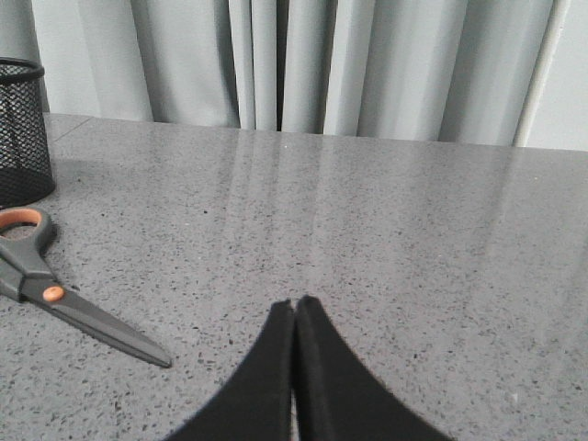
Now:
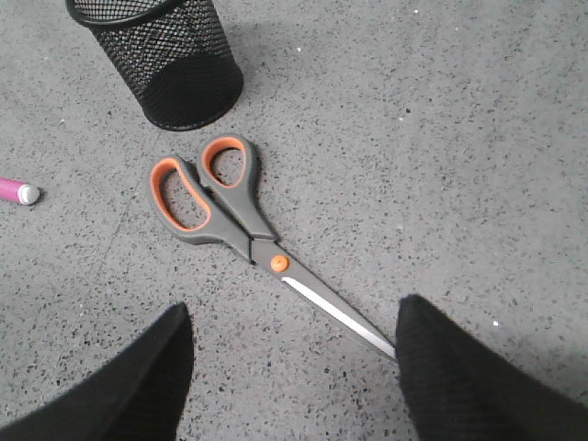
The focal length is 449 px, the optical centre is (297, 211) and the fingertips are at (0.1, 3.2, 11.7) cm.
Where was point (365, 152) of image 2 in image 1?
[163, 232]
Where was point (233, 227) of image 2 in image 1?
[7, 266]
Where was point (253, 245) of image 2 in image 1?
[26, 281]
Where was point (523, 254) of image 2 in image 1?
[291, 290]
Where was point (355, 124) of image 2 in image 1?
[157, 216]
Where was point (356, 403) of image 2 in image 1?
[115, 406]
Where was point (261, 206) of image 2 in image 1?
[46, 261]
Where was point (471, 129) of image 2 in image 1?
[255, 223]
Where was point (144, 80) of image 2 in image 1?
out of view
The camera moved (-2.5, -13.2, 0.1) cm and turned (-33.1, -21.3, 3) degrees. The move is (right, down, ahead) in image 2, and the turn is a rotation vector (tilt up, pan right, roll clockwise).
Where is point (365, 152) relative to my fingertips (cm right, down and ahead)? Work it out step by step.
In image 1: (163, 232)
Lens distortion: small
Corrected for the turn = (163, 232) rotated by (33.1, 21.3, -3) degrees = (325, -47)
Parallax in y = -47 - 152 = -199 px
Pixels from centre = -47 - 211 = -258 px
Depth = (focal length * move down - pixels from centre * move ahead) / parallax = (449 * (-13.2) - (-258) * 0.1) / (-199) = (-5926.8 - (-25.8)) / (-199) = -5901 / (-199) = 29.7 cm
Right of the camera = (x - centre x) * depth / focal length = (365 - 297) * 29.7 / 449 = 4.5 cm
Down from the camera = (y - centre y) * depth / focal length = (152 - 211) * 29.7 / 449 = -3.9 cm
From the fingertips = (right, down, depth) - fingertips = (4.5, -3.9, 29.7) - (0.1, 3.2, 11.7) = (4.4, -7.1, 18.0) cm
Would closing now pinch that exact spot? no
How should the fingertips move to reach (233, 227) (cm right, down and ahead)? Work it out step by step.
In image 1: (7, 266)
Lens distortion: small
Corrected for the turn = (7, 266) rotated by (33.1, 21.3, -3) degrees = (190, 11)
Parallax in y = 11 - 227 = -216 px
Pixels from centre = 11 - 211 = -200 px
Depth = (focal length * move down - pixels from centre * move ahead) / parallax = (449 * (-13.2) - (-200) * 0.1) / (-216) = (-5926.8 - (-20)) / (-216) = -5906.8 / (-216) = 27.3 cm
Right of the camera = (x - centre x) * depth / focal length = (233 - 297) * 27.3 / 449 = -3.9 cm
Down from the camera = (y - centre y) * depth / focal length = (227 - 211) * 27.3 / 449 = 1.0 cm
From the fingertips = (right, down, depth) - fingertips = (-3.9, 1.0, 27.3) - (0.1, 3.2, 11.7) = (-4.0, -2.2, 15.6) cm
Would closing now pinch that exact spot? no
